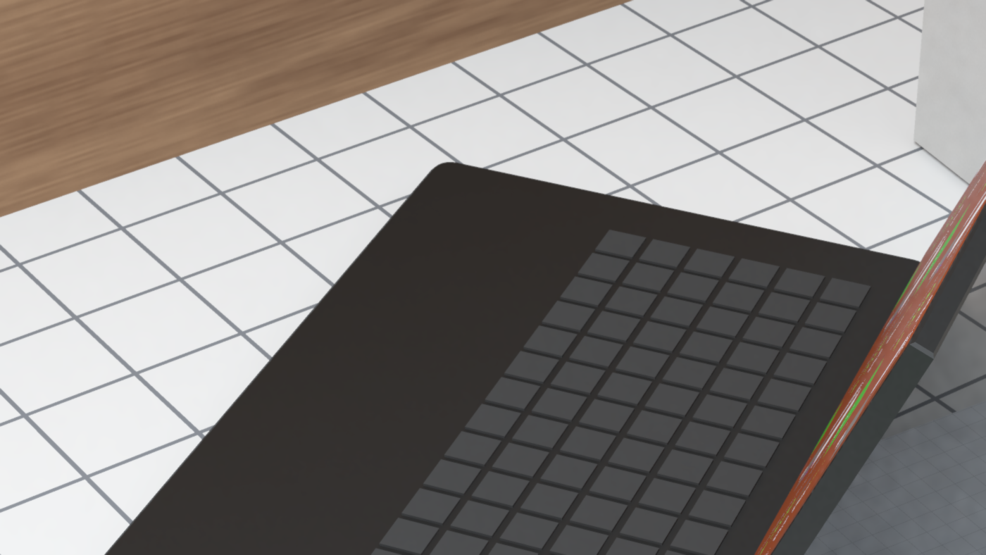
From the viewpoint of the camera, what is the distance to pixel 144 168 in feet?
4.394

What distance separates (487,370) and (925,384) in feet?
0.558

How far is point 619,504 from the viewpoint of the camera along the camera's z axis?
1111 millimetres

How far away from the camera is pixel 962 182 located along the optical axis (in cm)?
132.6

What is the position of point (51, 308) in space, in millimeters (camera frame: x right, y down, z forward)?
(-178, 13, 1248)

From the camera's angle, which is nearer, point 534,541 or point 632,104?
point 534,541

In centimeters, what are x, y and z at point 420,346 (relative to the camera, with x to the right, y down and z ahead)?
(-2.8, 2.7, 119.8)

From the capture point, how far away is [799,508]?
93.5cm

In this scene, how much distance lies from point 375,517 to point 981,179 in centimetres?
24.7

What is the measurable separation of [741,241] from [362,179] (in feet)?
0.573

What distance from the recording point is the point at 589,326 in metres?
1.209

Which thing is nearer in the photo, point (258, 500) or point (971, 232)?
point (971, 232)

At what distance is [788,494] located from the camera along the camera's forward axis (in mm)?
1101

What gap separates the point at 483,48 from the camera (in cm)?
142.4

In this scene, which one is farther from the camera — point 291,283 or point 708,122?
point 708,122

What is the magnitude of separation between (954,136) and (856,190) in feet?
0.157

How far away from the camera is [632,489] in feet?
3.669
